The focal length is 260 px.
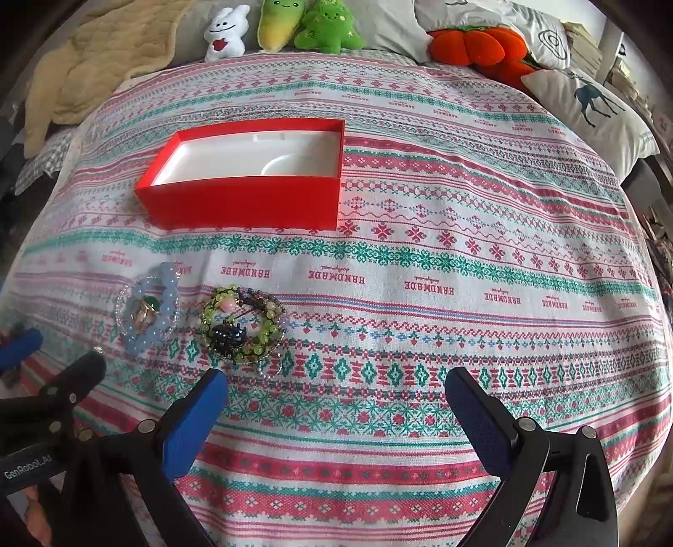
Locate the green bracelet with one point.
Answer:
(208,314)

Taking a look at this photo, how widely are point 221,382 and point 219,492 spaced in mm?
88

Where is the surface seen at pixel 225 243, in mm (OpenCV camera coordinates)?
(-93, -43, 198)

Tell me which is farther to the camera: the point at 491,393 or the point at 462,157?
the point at 462,157

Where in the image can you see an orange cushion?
(475,46)

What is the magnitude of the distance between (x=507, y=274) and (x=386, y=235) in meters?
0.120

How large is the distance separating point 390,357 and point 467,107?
424 millimetres

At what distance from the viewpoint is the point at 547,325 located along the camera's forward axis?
18.0 centimetres

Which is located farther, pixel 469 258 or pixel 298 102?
pixel 298 102

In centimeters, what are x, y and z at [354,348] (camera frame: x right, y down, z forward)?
(1.1, 3.5, 17.1)

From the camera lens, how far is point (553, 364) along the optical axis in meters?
0.164

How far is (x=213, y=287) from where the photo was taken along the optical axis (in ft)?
0.602

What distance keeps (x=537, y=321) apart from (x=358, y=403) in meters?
0.176

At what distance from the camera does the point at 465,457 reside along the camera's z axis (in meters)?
0.130

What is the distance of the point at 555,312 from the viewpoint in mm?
184

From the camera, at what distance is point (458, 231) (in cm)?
21.3

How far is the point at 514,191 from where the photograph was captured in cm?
25.0

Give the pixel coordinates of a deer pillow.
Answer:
(589, 110)

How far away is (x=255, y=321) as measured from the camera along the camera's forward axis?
176 mm

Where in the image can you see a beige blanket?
(97,55)
